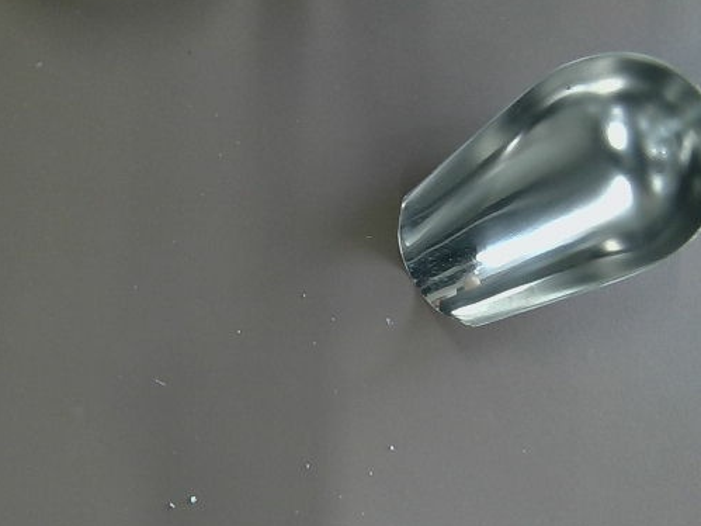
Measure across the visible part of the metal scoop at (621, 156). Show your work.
Physical size: about 9.5 cm
Opposite edges: (556, 71), (686, 241)
Size in pixels = sqrt((686 - 556)^2 + (241 - 71)^2) = 214 px
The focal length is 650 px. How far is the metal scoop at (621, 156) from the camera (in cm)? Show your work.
Depth = focal length * physical size / size in pixels = 650 * 9.5 / 214 = 28.9 cm
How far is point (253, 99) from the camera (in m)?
0.330
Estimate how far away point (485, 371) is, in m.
0.322
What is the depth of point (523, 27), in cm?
32.7
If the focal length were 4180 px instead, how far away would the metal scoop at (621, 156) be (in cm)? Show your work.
Depth = focal length * physical size / size in pixels = 4180 * 9.5 / 214 = 185.6 cm
